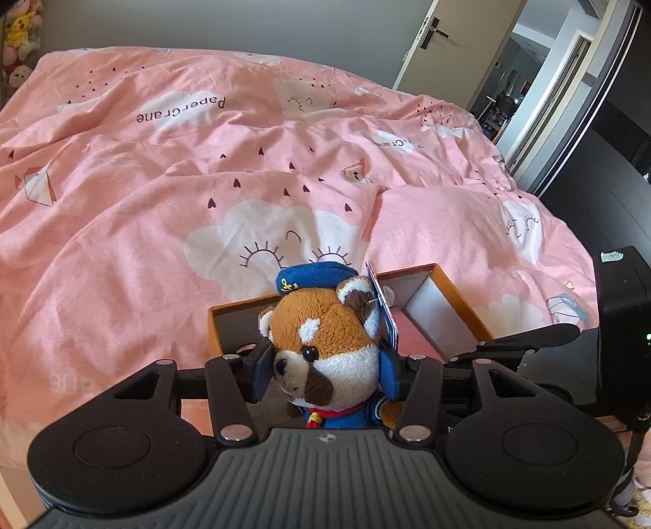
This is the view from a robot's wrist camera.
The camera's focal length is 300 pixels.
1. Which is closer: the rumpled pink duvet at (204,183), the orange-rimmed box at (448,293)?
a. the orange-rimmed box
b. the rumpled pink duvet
a
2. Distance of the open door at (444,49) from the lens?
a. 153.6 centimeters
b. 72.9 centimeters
a
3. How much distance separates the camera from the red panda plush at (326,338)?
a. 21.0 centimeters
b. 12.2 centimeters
b
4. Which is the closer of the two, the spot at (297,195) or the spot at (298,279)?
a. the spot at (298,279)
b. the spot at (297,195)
a
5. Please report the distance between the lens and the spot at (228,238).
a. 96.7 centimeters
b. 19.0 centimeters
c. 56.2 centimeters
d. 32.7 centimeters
d
